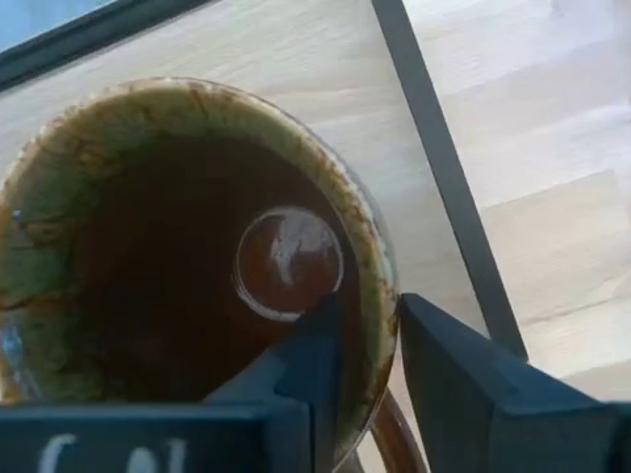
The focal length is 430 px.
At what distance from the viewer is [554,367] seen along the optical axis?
0.314m

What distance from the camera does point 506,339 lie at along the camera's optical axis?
0.526 ft

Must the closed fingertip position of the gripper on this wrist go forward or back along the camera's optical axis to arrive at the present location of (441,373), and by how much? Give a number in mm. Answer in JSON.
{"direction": "back", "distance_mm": 40}

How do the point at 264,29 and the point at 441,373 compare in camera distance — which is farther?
the point at 264,29

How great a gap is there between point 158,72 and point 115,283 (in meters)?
0.135

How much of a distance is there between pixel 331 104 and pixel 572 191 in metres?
0.217

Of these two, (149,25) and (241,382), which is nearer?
(241,382)

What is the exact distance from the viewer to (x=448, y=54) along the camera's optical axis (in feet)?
1.070

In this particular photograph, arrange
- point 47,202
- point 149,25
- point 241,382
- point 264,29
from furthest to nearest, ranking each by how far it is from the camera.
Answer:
point 149,25 → point 264,29 → point 47,202 → point 241,382

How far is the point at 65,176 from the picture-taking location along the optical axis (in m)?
0.101

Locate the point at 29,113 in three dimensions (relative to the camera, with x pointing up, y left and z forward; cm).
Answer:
(11.5, 26.7, 41.2)

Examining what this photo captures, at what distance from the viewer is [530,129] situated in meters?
0.315

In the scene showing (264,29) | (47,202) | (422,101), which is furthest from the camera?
(264,29)

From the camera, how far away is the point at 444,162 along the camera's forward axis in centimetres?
16.5

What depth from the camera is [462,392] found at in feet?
0.198

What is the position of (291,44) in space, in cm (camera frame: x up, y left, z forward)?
(9.1, 1.1, 20.2)

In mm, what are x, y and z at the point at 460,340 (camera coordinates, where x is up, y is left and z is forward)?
(-18, -25, 71)

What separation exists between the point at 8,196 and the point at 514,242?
314mm

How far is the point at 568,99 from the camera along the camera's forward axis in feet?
1.010

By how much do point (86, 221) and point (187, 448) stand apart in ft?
0.304

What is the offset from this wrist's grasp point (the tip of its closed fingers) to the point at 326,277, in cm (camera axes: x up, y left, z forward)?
(0.3, 1.2, 5.6)

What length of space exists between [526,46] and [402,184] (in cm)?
20.9

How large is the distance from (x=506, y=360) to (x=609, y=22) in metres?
0.347

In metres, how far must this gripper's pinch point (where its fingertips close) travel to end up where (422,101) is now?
0.096

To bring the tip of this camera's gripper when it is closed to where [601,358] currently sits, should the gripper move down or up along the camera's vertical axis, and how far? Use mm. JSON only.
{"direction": "down", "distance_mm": 72}

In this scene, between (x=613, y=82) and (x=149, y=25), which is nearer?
(x=613, y=82)

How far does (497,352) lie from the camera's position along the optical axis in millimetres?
68
